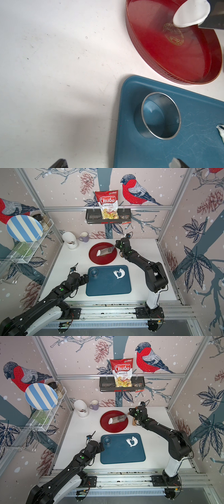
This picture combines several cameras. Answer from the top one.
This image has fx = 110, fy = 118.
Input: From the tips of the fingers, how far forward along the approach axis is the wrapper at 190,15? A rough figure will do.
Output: 0.19 meters.
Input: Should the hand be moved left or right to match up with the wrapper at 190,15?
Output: Right.
